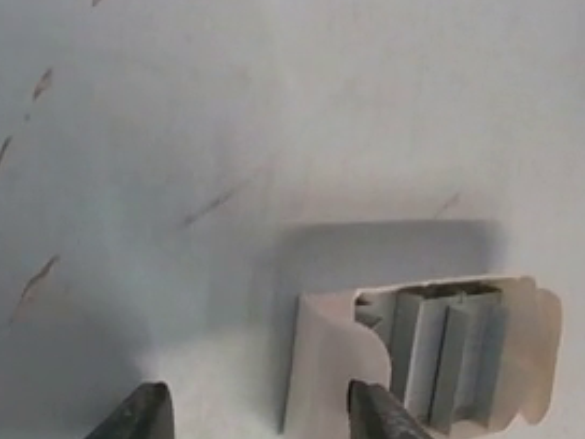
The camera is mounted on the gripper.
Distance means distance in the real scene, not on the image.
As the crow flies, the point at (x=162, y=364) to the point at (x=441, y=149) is 7.1 cm.
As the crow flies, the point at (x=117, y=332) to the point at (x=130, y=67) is 4.0 cm.
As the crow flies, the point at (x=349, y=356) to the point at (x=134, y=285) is 4.0 cm.
